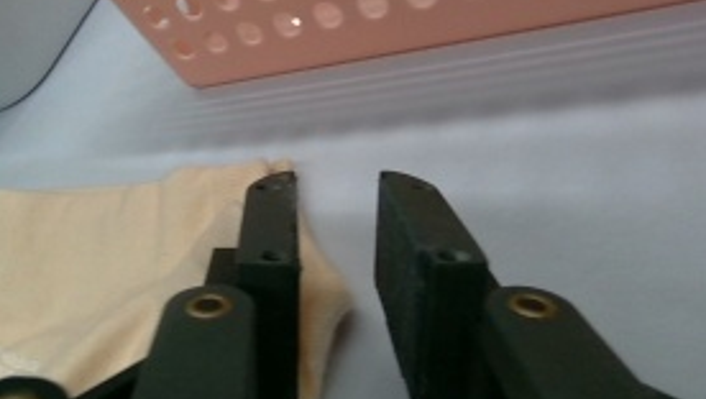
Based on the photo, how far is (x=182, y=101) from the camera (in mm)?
219

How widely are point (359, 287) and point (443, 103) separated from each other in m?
0.066

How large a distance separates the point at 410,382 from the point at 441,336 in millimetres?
10

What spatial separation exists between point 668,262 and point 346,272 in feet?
0.221

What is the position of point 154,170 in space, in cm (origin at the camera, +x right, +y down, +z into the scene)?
(-7.3, -1.1, 19.9)

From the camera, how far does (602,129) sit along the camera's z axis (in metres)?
0.141

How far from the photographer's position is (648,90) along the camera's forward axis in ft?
0.467

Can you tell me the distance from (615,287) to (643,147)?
0.119 ft

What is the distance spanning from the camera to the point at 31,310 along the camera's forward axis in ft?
0.557

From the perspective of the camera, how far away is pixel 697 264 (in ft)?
0.380

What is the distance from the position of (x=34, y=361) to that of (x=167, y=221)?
57 mm

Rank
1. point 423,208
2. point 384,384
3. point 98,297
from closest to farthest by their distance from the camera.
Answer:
1. point 423,208
2. point 384,384
3. point 98,297

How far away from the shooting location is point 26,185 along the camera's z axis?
22.6cm

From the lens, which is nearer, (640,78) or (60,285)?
(640,78)

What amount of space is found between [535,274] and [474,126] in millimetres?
48

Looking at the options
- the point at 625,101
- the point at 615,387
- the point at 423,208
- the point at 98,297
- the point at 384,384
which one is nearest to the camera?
the point at 615,387

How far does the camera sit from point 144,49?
0.258m

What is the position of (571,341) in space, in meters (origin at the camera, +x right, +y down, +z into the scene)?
(0.025, 0.016, 0.067)

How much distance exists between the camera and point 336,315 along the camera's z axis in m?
0.117

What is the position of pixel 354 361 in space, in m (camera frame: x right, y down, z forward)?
(0.000, 0.036, 0.124)

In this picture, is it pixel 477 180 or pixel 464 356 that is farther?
pixel 477 180

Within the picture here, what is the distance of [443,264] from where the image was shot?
0.246 ft

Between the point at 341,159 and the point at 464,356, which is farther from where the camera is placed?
the point at 341,159
